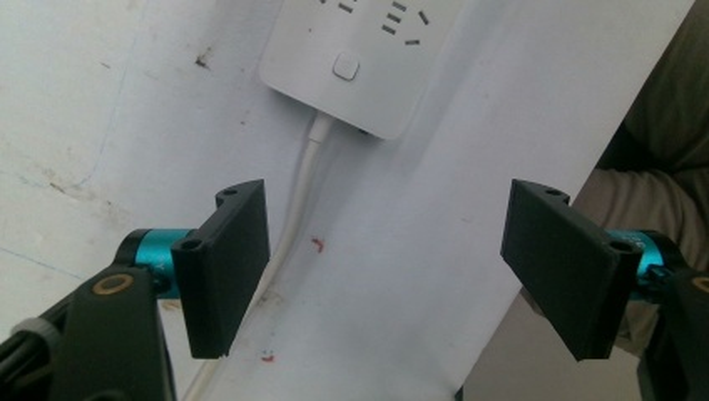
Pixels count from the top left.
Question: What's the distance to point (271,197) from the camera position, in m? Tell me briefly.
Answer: The camera is separated from point (271,197) by 0.241 metres.

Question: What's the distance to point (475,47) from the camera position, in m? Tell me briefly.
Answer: The camera is separated from point (475,47) by 0.224 metres.

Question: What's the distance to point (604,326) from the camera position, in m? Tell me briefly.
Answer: The camera is separated from point (604,326) by 0.076 metres.

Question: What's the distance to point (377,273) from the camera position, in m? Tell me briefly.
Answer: The camera is separated from point (377,273) by 0.255 metres.

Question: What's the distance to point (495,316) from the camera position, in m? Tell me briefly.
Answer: The camera is separated from point (495,316) by 0.266 metres.

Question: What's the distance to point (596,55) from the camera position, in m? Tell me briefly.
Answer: The camera is separated from point (596,55) by 0.226 metres.

